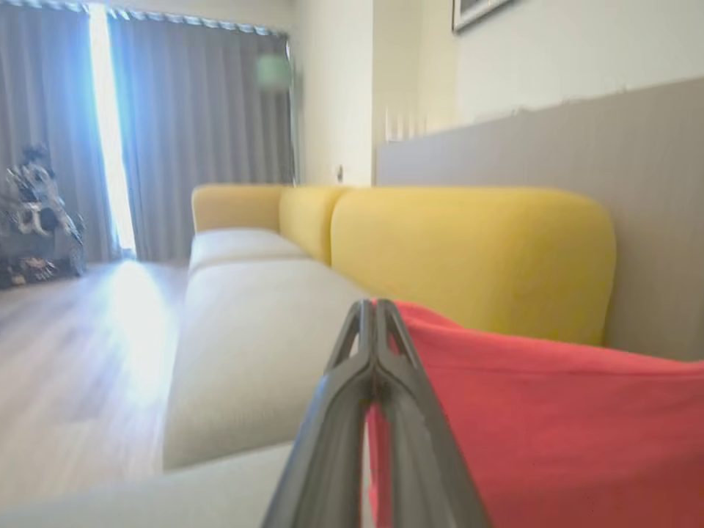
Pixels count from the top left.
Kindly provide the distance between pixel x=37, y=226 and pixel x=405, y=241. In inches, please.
Pixel x=405, y=241 lies at a distance from pixel x=37, y=226 of about 118.8 inches.
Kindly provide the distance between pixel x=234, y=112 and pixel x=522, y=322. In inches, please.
Pixel x=522, y=322 lies at a distance from pixel x=234, y=112 of about 138.0 inches.
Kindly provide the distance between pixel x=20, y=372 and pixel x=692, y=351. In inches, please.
Pixel x=692, y=351 lies at a distance from pixel x=20, y=372 of about 81.4 inches.
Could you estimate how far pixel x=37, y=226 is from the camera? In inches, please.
Pixel x=37, y=226 sits 106.5 inches from the camera.
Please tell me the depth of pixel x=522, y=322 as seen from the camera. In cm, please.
From where the picture was taken, pixel x=522, y=322 is about 67.5 centimetres away.
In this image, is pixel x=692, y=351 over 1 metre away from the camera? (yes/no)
No.
